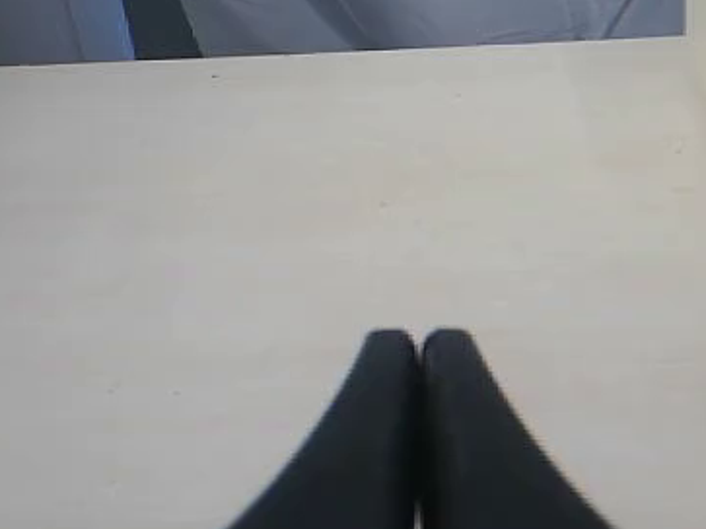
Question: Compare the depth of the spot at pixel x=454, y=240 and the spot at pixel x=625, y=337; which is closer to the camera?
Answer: The spot at pixel x=625, y=337.

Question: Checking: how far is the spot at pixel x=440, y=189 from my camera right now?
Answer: 519 mm.

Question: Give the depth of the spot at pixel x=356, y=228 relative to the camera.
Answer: 498 mm.

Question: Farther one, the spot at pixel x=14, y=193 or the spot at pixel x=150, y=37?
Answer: The spot at pixel x=150, y=37.

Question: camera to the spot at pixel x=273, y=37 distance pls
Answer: 960 mm.

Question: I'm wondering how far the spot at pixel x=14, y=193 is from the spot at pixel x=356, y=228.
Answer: 207 mm.

